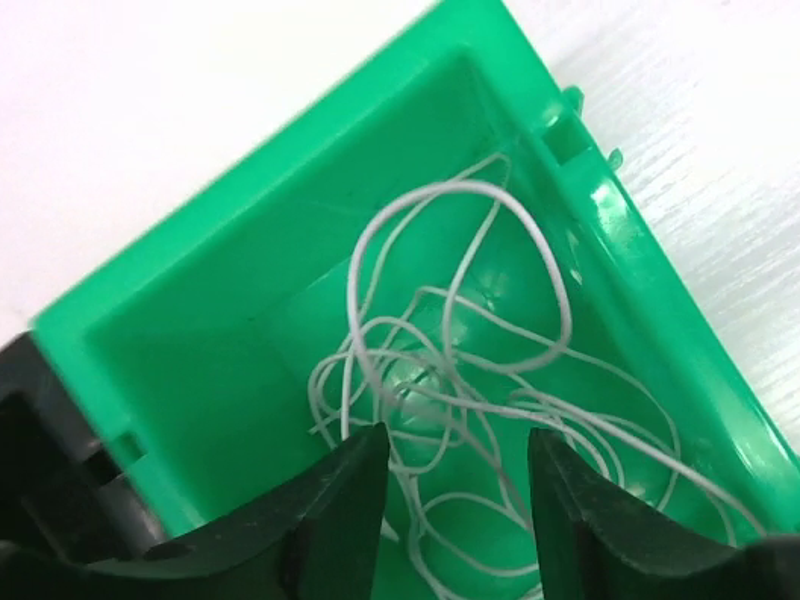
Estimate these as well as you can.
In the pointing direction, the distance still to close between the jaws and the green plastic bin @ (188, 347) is 2 cm.
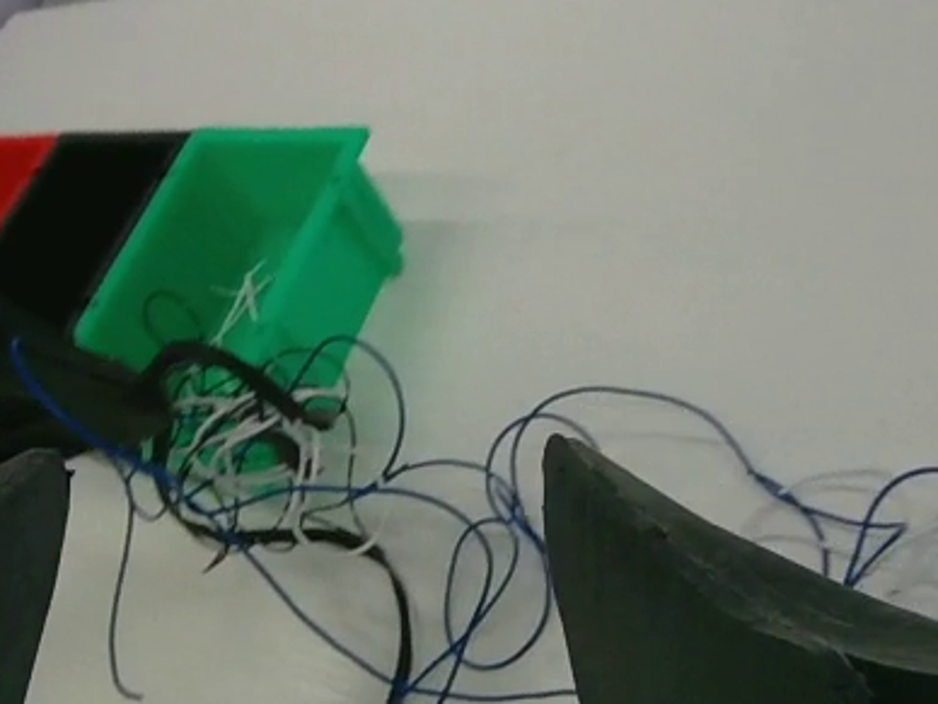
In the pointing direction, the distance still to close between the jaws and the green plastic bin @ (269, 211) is 34 cm.
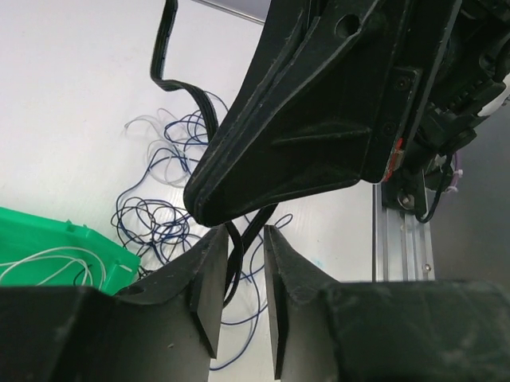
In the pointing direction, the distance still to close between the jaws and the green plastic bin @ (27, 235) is 7 cm.
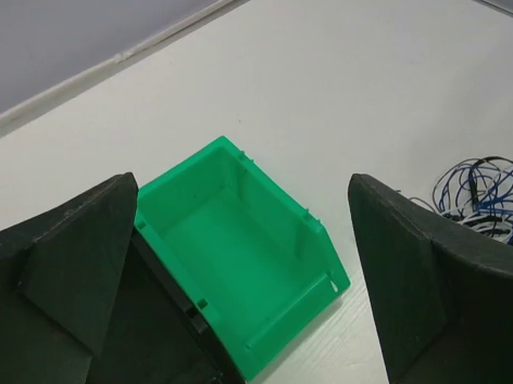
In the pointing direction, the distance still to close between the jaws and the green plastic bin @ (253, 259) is 9 cm.
